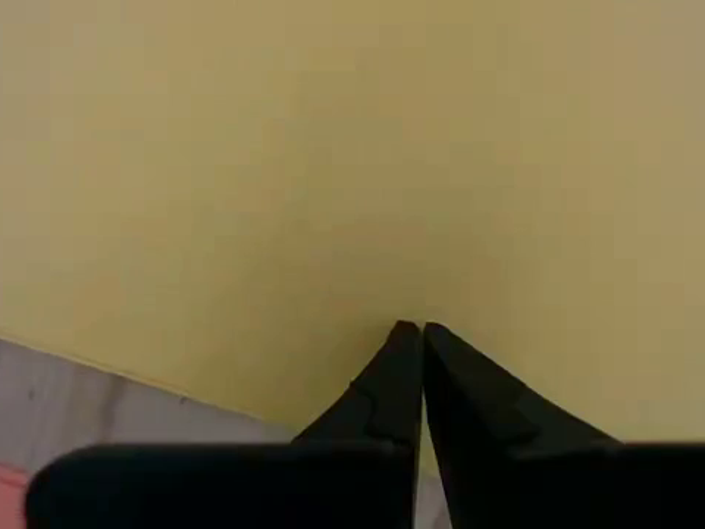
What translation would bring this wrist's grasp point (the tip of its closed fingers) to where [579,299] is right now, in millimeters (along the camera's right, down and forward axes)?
(36, -12, 0)

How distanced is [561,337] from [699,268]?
38 millimetres

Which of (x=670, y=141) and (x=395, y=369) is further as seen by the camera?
(x=670, y=141)

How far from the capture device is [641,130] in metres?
0.11

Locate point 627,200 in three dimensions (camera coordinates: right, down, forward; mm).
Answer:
(65, -15, 108)

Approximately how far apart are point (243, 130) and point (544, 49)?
71 mm

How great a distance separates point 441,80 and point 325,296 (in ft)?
0.18

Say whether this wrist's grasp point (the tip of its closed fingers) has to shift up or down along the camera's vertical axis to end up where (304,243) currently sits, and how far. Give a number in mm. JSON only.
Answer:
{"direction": "up", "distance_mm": 25}

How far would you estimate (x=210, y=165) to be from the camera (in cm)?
10.4

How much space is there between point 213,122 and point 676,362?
0.399ft

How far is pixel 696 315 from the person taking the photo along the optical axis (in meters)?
0.11

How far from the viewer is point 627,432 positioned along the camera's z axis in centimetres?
11.1

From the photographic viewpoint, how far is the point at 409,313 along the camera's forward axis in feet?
0.35

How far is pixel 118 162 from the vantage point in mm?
103

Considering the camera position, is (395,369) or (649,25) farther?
(649,25)

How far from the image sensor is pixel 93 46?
102mm

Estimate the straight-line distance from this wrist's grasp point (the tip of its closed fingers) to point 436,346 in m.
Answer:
0.02

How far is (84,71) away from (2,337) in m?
0.06

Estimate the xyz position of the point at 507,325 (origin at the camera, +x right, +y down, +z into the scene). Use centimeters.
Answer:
(3.6, 1.4, 10.8)

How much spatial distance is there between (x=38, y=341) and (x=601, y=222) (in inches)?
4.98

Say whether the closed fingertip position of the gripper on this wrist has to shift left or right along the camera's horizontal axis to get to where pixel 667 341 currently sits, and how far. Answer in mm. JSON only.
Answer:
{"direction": "right", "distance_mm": 59}

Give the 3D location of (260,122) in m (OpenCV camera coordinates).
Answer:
(-0.020, -0.031, 0.104)

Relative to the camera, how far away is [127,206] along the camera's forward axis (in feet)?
0.34

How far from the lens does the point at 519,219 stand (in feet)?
0.35
